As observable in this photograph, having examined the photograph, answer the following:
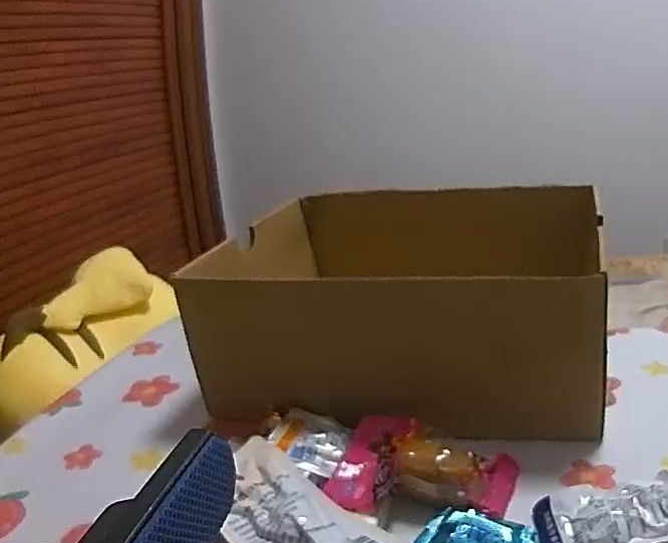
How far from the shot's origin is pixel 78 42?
1119 mm

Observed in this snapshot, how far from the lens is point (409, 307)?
384 mm

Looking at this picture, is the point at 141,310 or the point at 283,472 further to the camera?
the point at 141,310

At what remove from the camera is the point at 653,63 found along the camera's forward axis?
1.854 m

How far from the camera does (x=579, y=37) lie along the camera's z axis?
1.925 meters

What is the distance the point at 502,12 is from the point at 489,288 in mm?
1939

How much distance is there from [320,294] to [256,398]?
0.113 m

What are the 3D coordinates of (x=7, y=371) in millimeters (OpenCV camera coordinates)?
(-442, 130, 732)

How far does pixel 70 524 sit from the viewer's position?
378mm

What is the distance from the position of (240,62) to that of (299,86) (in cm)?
28.8

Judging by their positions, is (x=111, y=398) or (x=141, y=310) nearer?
(x=111, y=398)

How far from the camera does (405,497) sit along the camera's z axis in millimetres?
365

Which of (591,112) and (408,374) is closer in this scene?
(408,374)

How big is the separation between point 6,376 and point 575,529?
71.3 cm

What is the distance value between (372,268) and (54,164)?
0.766 meters

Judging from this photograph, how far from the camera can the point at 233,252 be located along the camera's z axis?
528mm

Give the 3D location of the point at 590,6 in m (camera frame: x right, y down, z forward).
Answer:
(0.853, -0.934, 1.872)

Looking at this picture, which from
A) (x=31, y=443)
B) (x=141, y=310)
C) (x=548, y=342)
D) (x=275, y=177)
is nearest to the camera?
(x=548, y=342)

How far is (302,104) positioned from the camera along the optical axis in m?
2.375

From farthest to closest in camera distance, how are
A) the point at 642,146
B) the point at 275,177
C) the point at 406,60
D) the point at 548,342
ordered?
the point at 275,177
the point at 406,60
the point at 642,146
the point at 548,342

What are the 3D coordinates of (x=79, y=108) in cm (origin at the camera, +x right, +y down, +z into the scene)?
(-52.7, -31.3, 114.4)

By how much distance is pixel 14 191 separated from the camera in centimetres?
100.1

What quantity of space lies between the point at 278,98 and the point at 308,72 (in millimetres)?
166
